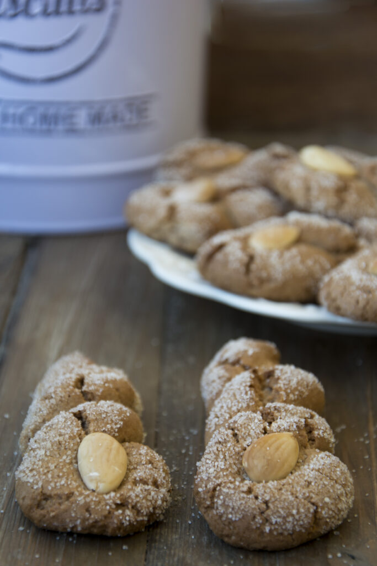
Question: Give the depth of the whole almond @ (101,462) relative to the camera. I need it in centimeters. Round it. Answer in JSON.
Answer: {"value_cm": 32}

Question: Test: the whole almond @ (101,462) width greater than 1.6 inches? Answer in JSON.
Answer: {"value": false}

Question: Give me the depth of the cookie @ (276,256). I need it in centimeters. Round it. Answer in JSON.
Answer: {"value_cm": 42}

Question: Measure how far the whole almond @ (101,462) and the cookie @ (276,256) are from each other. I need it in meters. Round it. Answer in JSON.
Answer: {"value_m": 0.14}

